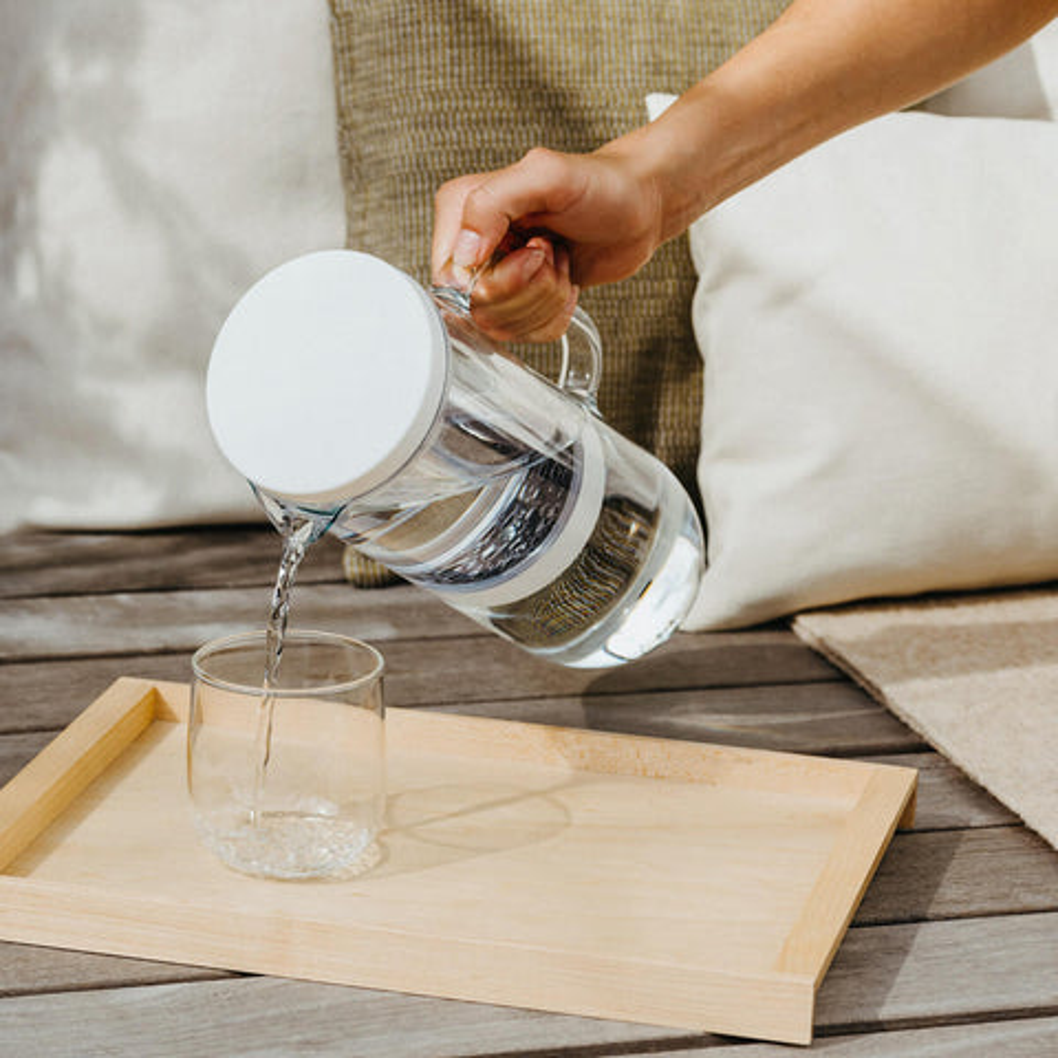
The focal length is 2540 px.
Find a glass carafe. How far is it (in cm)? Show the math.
Position in the image: (455, 459)
Edges: (234, 314), (684, 609)
Apparent size = sqrt((684 - 234)**2 + (609 - 314)**2) = 538 px
Physical size ~ 21.9 cm
Distance = focal length * physical size / apparent size = 2540 * 21.9 / 538 = 103.4 cm
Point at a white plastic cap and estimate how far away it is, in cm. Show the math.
Position in the image: (327, 375)
Edges: (256, 483), (397, 270)
Apparent size = sqrt((397 - 256)**2 + (483 - 270)**2) = 255 px
Physical size ~ 9.3 cm
Distance = focal length * physical size / apparent size = 2540 * 9.3 / 255 = 92.6 cm
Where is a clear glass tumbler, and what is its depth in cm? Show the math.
Position in the image: (287, 754)
Edges: (287, 633), (298, 876)
Apparent size = sqrt((298 - 287)**2 + (876 - 633)**2) = 243 px
Physical size ~ 9.8 cm
Distance = focal length * physical size / apparent size = 2540 * 9.8 / 243 = 102.4 cm
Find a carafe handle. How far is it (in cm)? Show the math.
Position in the image: (571, 349)
Edges: (433, 287), (600, 373)
Apparent size = sqrt((600 - 433)**2 + (373 - 287)**2) = 188 px
Physical size ~ 8.9 cm
Distance = focal length * physical size / apparent size = 2540 * 8.9 / 188 = 120.2 cm
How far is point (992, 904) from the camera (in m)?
1.056
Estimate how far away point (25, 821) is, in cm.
105.8
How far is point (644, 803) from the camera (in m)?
1.120
